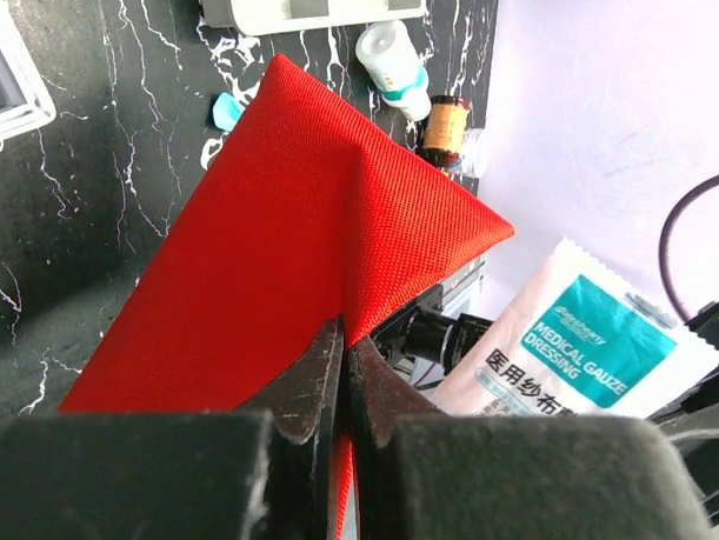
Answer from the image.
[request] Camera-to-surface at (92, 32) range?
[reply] Approximately 220 millimeters
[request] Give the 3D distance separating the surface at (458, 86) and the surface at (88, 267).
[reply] Approximately 506 millimeters
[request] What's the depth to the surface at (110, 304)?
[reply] Approximately 259 millimeters
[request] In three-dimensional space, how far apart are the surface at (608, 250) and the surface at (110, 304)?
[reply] Approximately 703 millimeters
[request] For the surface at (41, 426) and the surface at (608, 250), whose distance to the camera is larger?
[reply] The surface at (608, 250)
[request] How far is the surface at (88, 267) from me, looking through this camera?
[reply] Approximately 244 millimeters
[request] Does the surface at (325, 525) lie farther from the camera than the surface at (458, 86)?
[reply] No
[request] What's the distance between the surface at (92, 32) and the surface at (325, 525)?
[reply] Approximately 250 millimeters
